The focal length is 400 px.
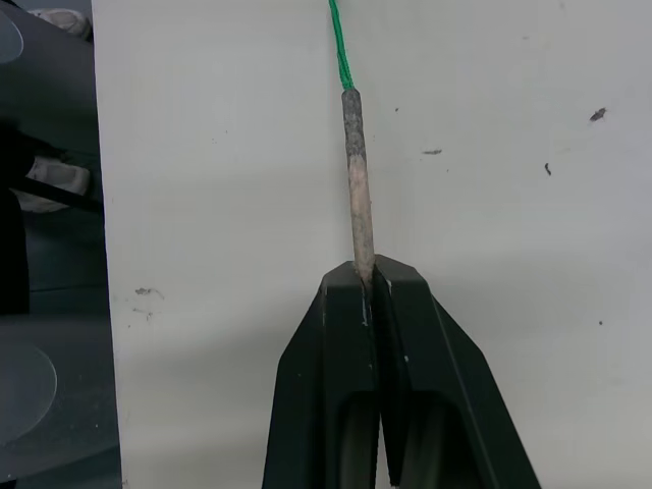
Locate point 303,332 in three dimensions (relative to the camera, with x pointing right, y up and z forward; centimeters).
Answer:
(-0.4, -1.6, 7.2)

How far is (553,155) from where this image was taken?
0.440 feet

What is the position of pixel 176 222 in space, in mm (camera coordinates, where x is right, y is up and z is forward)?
(-45, 6, 121)

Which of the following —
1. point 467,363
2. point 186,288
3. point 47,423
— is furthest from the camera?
point 47,423

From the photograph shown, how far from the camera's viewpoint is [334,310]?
70 millimetres

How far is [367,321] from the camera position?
0.224 feet

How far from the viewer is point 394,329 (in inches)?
2.70

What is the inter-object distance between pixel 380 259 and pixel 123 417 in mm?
82

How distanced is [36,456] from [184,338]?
20.9cm

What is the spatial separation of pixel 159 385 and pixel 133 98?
0.090 meters

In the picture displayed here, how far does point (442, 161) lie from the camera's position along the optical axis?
129mm

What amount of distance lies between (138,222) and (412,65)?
103mm

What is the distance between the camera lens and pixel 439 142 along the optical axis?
0.131 meters

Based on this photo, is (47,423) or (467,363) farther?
(47,423)

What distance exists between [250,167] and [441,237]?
0.063 metres

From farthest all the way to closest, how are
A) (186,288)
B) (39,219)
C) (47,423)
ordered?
(39,219)
(47,423)
(186,288)

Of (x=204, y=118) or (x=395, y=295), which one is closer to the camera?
(x=395, y=295)

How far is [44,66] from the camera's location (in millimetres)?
308

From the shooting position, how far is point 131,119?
12.8cm

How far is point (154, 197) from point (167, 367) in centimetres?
5.1

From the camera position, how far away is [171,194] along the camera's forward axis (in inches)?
4.85

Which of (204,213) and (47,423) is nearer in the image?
(204,213)

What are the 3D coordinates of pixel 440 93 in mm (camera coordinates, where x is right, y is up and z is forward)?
(39, 50, 136)
